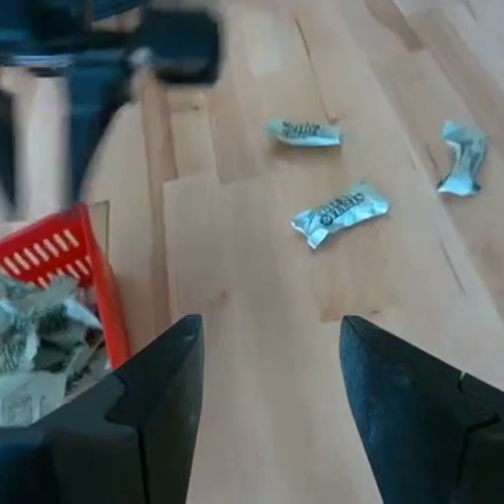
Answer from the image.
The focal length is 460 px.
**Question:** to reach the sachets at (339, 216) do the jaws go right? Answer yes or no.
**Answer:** yes

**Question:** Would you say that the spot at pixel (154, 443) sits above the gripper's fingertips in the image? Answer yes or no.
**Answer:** No.

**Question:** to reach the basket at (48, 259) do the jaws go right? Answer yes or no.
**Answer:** no

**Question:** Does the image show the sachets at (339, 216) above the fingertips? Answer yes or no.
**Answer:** Yes.

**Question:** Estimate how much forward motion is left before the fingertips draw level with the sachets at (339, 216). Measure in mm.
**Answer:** Looks like 168 millimeters.

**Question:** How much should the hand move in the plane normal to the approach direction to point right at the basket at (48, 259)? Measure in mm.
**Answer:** It's 128 millimeters left and 45 millimeters down.

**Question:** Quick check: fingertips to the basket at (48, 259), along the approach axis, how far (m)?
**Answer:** About 0.174 meters, forward only.

